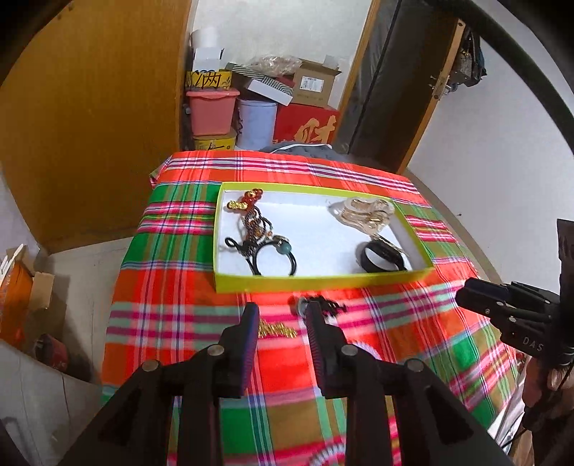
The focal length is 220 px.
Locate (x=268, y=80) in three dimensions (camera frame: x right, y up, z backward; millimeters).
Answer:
(-73, 747, -754)

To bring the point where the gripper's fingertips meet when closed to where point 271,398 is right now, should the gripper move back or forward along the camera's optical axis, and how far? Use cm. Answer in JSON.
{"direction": "forward", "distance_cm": 2.2}

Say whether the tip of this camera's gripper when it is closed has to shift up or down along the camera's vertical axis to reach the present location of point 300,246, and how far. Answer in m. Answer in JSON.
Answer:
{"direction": "up", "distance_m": 0.039}

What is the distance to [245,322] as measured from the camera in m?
0.100

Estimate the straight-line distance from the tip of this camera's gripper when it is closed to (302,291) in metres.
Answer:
0.098

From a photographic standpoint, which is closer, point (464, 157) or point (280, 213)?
point (280, 213)

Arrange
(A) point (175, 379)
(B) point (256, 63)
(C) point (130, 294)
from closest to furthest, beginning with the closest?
1. (A) point (175, 379)
2. (C) point (130, 294)
3. (B) point (256, 63)

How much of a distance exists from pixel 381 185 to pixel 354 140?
1.620m

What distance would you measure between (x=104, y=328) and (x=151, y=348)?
658mm

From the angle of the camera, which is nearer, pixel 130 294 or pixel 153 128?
pixel 130 294

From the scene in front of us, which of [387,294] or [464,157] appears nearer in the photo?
[387,294]

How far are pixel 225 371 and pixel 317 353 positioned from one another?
0.125 feet

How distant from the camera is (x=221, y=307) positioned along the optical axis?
0.648 ft

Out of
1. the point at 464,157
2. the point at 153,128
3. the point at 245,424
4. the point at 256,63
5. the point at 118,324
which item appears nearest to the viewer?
the point at 245,424

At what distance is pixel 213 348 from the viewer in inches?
3.07

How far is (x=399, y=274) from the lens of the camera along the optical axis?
0.237 m

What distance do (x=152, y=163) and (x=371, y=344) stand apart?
770mm

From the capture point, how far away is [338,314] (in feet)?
0.714

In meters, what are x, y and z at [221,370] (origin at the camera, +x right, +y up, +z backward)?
(-0.023, -0.045, -0.071)

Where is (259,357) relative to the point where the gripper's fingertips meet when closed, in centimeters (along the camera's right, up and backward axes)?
(-2.2, -5.9, -4.4)

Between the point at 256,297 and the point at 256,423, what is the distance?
4.75 inches

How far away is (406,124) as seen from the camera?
1526 mm

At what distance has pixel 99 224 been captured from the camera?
65.9 cm

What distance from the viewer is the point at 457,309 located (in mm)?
253

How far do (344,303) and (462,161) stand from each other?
188.0 centimetres

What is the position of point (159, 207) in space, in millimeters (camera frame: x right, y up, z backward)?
(-174, 59, -267)

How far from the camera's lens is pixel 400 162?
1.127m
